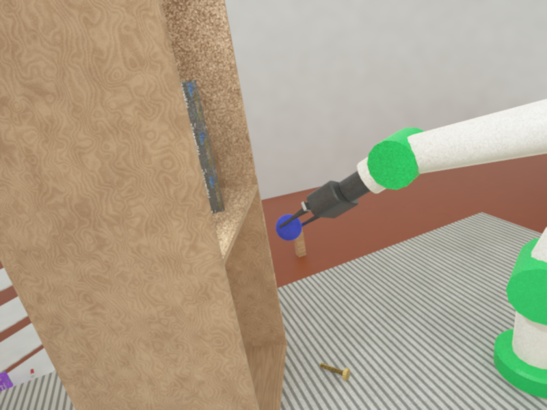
Pixel (52,247) is how far from the camera? Tell me briefly.
Pixel (52,247) is at a depth of 36.7 centimeters.
I need the depth offset of the ball at (289,228) relative to pixel (126,155), please. Tell me briefly.
Relative to the camera, the ball at (289,228) is deeper than pixel (126,155) by 43.8 centimeters.
What is the depth value of the bolt at (337,370)? Tell me briefly.
The camera sees the bolt at (337,370) at a depth of 59.8 centimeters.
Of pixel (60,143) and pixel (78,382), is the latter farther from the camera? (Y/N)
Y
